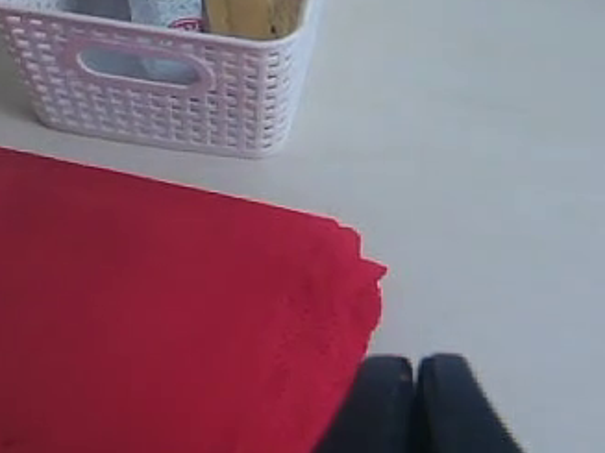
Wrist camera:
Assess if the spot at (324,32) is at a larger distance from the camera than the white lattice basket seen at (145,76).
yes
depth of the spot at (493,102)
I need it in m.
approx. 0.498 m
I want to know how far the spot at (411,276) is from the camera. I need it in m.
approx. 0.429 m
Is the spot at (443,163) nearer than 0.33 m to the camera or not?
no
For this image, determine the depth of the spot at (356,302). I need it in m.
approx. 0.416 m
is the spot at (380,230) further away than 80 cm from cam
no
